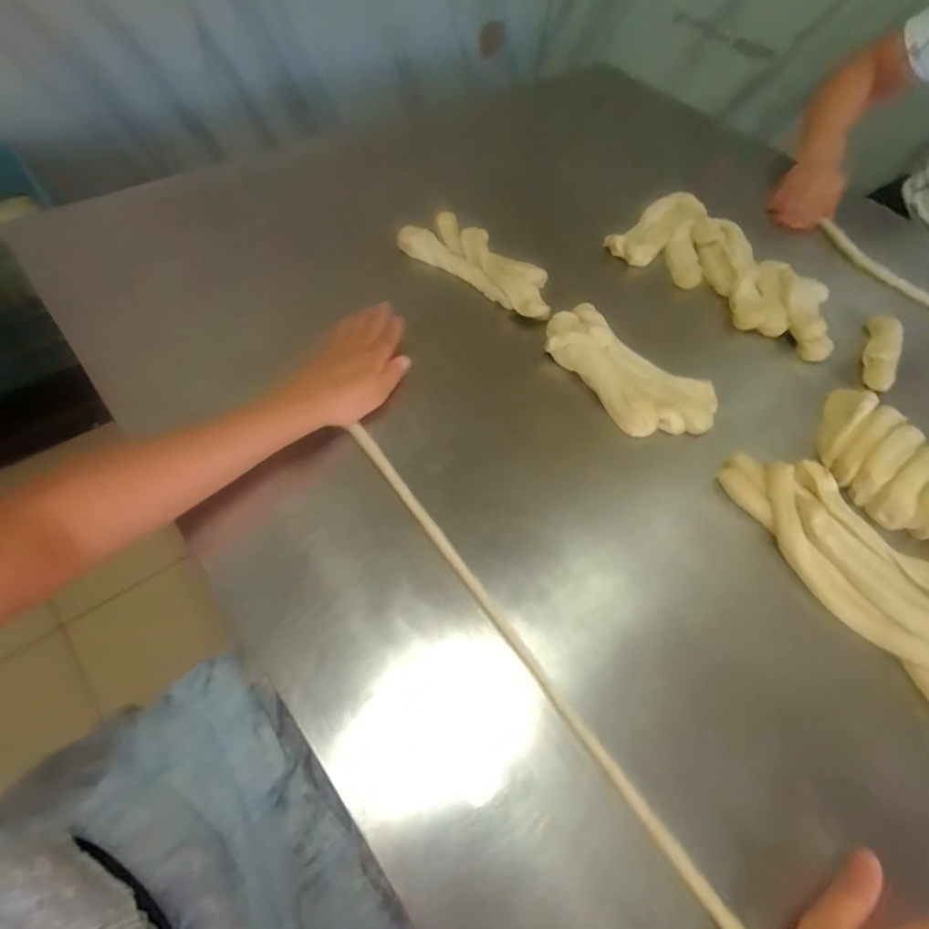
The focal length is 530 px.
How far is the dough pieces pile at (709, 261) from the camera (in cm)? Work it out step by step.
Opposite edges: (615, 233), (826, 358)
Real span ~ 33.4 cm
Span in pixels = sqrt((826 - 615)**2 + (358 - 233)**2) = 245 px
Distance from the camera = focal length * real span / span in pixels = 530 * 33.4 / 245 = 72.3 cm
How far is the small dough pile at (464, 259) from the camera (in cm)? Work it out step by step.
Opposite edges: (398, 231), (551, 314)
Real span ~ 21.1 cm
Span in pixels = sqrt((551 - 398)**2 + (314 - 231)**2) = 174 px
Distance from the camera = focal length * real span / span in pixels = 530 * 21.1 / 174 = 64.3 cm
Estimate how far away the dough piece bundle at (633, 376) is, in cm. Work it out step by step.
Opposite edges: (547, 323), (709, 430)
Real span ~ 21.2 cm
Span in pixels = sqrt((709 - 547)**2 + (430 - 323)**2) = 194 px
Distance from the camera = focal length * real span / span in pixels = 530 * 21.2 / 194 = 57.9 cm
